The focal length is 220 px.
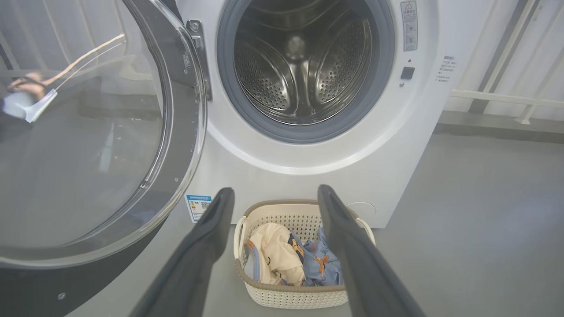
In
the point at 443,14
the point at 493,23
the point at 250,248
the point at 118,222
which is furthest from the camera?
the point at 493,23

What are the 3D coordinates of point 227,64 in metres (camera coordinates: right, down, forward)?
(-0.097, -0.163, 0.398)

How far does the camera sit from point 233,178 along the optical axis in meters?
0.53

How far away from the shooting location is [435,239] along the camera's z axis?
0.63 m

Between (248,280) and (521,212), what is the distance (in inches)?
38.31

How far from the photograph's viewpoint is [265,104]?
1.562ft

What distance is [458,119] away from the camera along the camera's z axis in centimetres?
128.9

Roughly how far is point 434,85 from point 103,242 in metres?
0.53

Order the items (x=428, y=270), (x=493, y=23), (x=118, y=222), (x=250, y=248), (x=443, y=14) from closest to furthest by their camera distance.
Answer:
1. (x=118, y=222)
2. (x=443, y=14)
3. (x=250, y=248)
4. (x=428, y=270)
5. (x=493, y=23)

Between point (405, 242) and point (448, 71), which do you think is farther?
point (405, 242)

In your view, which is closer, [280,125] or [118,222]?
[118,222]

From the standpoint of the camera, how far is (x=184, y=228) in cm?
61.4

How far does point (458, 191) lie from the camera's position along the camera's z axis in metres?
0.82

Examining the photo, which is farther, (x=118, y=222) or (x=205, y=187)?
(x=205, y=187)

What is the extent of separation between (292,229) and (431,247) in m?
0.40

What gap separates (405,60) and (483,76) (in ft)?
4.18

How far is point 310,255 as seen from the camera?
47.8 cm

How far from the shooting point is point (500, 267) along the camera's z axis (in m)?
0.56

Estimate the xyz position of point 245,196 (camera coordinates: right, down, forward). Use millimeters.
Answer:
(-90, 110, 560)

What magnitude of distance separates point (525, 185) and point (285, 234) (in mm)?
1085

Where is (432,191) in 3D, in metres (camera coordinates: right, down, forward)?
(0.571, 0.142, 0.817)

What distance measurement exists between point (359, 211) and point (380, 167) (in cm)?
15.0

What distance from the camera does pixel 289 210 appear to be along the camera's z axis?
565 millimetres
